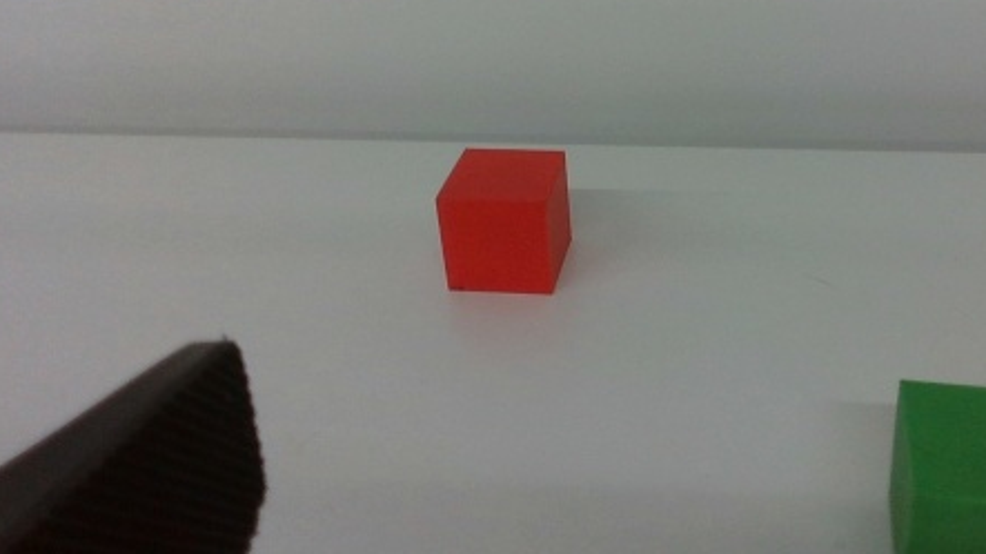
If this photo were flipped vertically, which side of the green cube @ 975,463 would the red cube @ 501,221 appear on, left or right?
left
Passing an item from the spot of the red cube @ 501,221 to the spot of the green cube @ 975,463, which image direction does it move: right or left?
right
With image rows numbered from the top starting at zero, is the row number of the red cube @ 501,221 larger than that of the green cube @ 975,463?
no
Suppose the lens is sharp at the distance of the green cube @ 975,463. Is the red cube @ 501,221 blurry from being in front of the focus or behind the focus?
behind the focus
